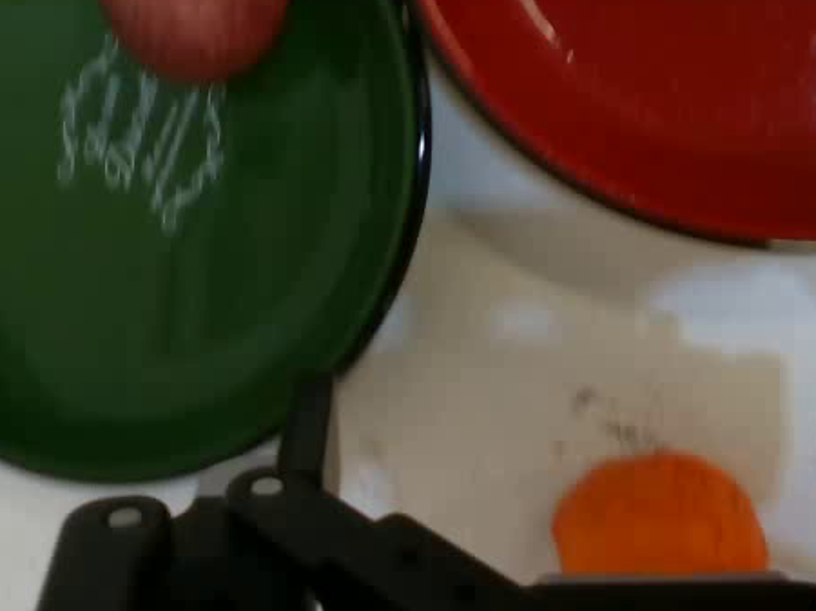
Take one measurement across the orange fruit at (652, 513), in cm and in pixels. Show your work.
Physical size ≈ 5.8 cm
Endpoints: (553, 513), (757, 513)
Size in pixels = 757 − 553 = 204 px
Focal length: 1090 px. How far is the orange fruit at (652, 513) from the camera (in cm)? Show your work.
Distance = focal length × physical size / size in pixels = 1090 × 5.8 / 204 = 31.0 cm
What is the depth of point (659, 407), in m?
0.342
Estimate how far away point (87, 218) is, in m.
0.393
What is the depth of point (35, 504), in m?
0.399
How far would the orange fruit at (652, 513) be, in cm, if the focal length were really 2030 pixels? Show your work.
Distance = focal length × physical size / size in pixels = 2030 × 5.8 / 204 = 57.7 cm
